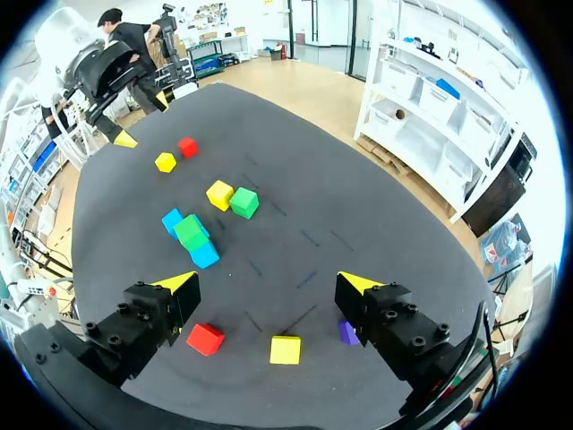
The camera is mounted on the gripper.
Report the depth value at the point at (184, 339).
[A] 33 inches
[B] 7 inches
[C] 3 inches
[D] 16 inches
B

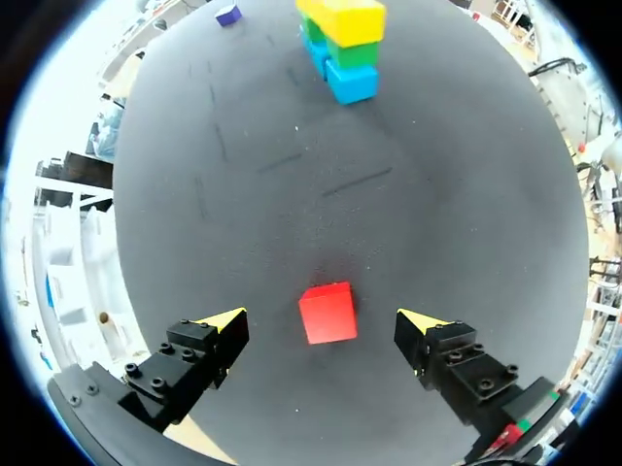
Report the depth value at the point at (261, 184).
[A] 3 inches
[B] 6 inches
B

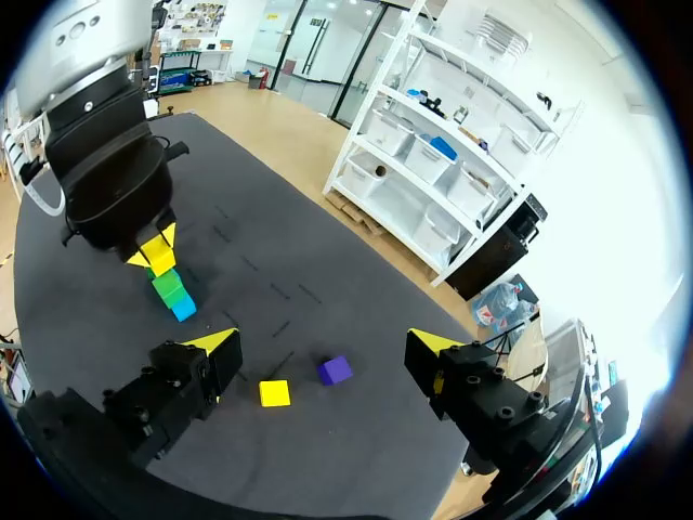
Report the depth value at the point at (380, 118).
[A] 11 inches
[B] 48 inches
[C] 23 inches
B

